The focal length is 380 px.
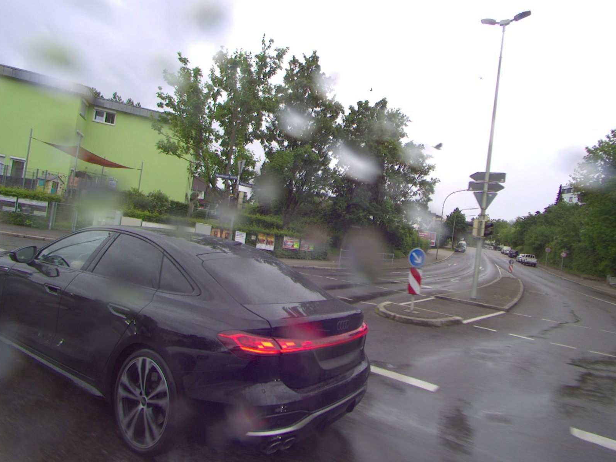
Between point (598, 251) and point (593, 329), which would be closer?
point (593, 329)

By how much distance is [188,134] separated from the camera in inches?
896

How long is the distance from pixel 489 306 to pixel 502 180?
14.6 feet

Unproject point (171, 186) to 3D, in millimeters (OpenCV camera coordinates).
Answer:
(-13408, -4167, 38590)

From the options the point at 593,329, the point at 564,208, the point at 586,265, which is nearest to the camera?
the point at 593,329

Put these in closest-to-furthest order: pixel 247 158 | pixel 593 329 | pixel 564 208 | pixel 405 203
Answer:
pixel 593 329
pixel 247 158
pixel 405 203
pixel 564 208

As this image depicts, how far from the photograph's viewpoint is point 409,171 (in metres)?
41.0

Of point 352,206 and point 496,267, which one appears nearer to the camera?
point 352,206

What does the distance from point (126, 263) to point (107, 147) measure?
128 feet

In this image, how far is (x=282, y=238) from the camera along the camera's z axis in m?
22.9

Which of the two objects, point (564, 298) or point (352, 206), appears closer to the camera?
point (564, 298)

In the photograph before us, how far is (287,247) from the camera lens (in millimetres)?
23195

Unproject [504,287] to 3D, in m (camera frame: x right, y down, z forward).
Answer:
(11.29, 3.13, 21.13)

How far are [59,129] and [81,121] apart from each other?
2.08 m

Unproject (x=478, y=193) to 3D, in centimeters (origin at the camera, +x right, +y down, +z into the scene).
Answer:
(636, -136, 1382)

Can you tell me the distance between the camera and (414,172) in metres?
40.3

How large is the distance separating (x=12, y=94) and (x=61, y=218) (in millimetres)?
16654

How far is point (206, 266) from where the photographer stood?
274cm

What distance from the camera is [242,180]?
846 inches

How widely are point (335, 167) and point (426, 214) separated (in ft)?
31.8

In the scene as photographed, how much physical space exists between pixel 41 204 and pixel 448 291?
19.4m

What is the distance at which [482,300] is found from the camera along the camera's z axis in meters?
13.8

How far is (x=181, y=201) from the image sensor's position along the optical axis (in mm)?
38790
